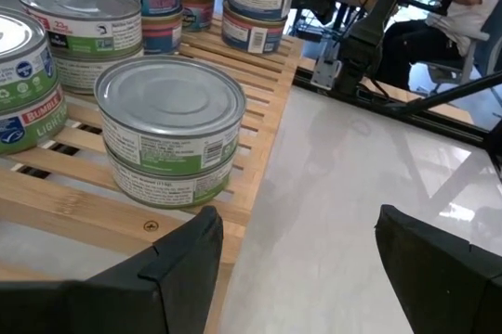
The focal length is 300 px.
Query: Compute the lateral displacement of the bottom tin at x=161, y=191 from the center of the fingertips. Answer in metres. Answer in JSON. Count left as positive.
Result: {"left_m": 0.079}
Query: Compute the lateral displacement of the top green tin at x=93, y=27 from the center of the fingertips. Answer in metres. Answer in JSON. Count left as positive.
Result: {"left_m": 0.147}
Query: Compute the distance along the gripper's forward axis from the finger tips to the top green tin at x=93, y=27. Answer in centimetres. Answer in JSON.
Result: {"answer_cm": 15.6}
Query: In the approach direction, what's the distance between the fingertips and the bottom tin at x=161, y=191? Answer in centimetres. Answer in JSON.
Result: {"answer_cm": 7.6}
